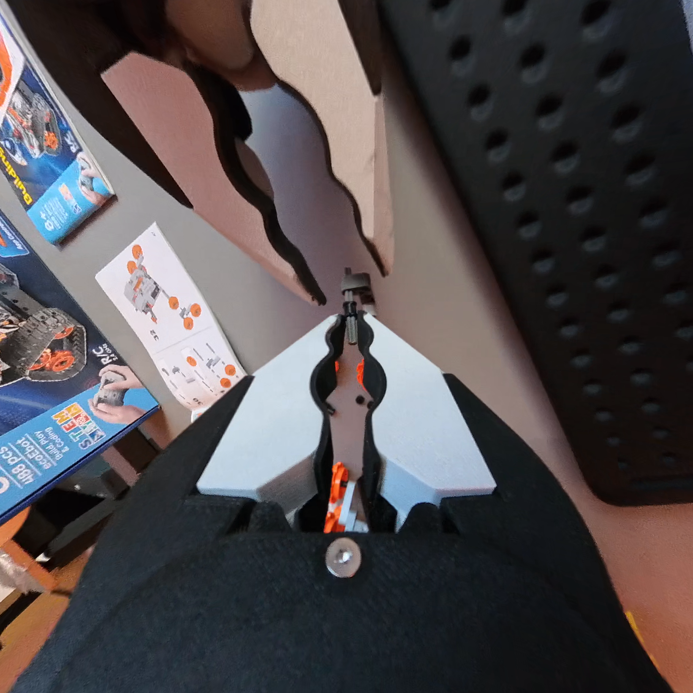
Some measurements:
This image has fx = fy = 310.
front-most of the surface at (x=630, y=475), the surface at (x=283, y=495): the surface at (x=283, y=495)
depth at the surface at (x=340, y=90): 9.4 centimetres
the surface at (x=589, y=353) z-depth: 18.0 centimetres
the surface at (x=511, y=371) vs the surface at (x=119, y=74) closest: the surface at (x=119, y=74)
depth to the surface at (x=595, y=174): 14.5 centimetres
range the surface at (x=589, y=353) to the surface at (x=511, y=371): 5.1 centimetres
